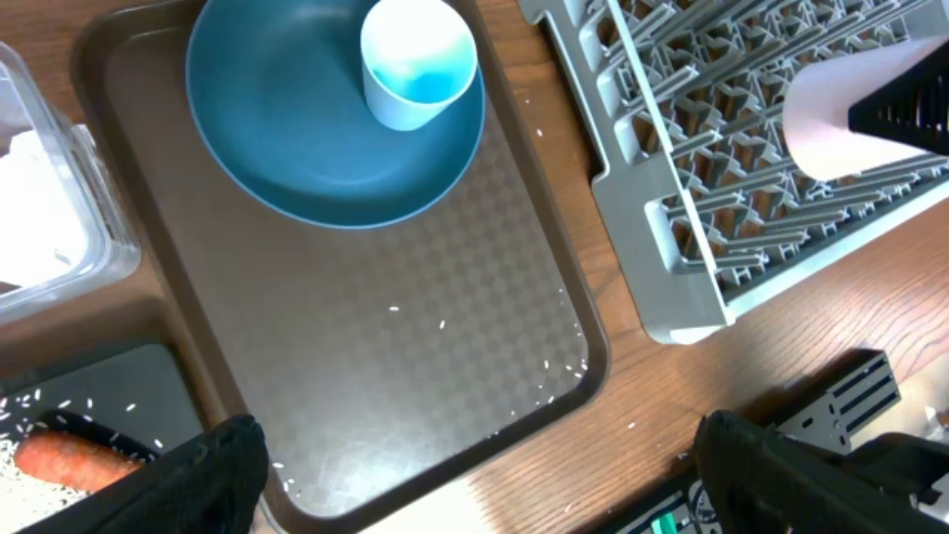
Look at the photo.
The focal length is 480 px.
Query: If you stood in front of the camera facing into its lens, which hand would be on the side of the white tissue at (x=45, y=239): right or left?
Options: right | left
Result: right
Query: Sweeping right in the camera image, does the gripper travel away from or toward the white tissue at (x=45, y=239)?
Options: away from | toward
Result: away from
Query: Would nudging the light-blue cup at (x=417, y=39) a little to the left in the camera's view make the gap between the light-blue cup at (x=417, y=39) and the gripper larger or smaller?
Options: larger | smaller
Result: larger
